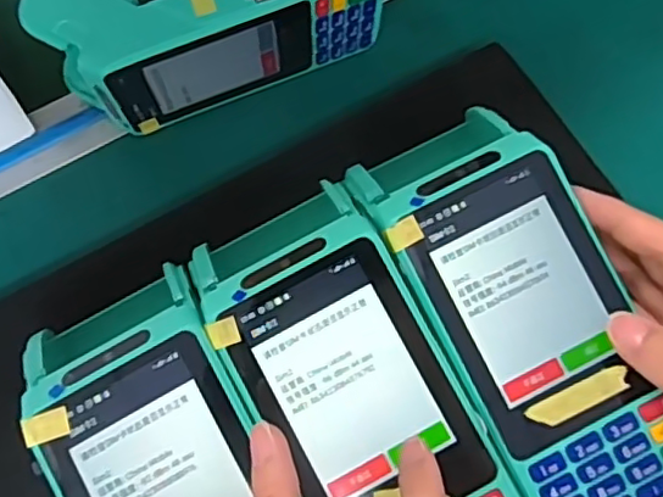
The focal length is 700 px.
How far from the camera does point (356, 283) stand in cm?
27.5

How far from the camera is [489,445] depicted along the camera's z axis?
0.930ft

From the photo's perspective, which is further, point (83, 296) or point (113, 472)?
point (83, 296)

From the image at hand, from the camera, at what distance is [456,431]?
0.915 feet

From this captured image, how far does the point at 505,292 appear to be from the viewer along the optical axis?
0.937 ft

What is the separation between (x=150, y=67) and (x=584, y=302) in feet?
0.69

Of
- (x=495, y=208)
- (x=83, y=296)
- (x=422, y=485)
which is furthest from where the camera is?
(x=83, y=296)

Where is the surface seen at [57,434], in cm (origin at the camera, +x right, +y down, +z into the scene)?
(-10.1, 6.8, 26.2)

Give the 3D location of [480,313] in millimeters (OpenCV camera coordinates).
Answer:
(57, 24, 284)

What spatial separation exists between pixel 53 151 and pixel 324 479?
0.733 ft

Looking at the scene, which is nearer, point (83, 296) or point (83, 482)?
point (83, 482)

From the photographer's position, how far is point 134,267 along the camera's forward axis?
0.35 meters

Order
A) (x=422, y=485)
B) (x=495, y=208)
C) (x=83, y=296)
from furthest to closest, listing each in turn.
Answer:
1. (x=83, y=296)
2. (x=495, y=208)
3. (x=422, y=485)

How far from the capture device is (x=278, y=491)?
0.22m

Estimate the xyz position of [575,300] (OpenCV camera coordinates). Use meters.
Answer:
(0.094, 0.018, 0.287)

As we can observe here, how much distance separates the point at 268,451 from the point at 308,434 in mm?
49

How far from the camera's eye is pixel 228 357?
27.2 centimetres

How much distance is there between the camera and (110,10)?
0.962 feet

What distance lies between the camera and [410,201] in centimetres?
28.1

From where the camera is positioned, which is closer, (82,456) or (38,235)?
(82,456)

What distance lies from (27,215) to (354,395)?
207 mm

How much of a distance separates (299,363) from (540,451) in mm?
97

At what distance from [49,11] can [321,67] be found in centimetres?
14.3
